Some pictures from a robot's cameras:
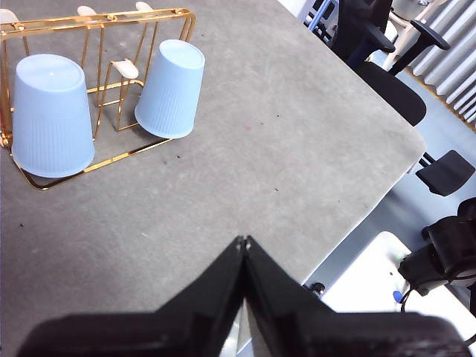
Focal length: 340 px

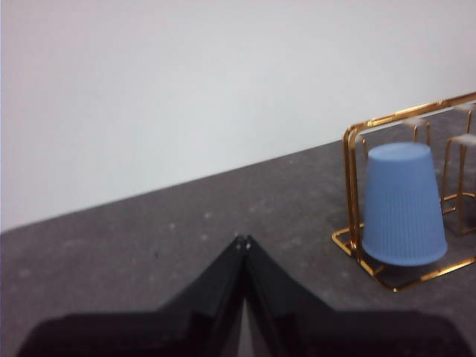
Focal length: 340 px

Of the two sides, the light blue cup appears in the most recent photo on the right.
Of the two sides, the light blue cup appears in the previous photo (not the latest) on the left.
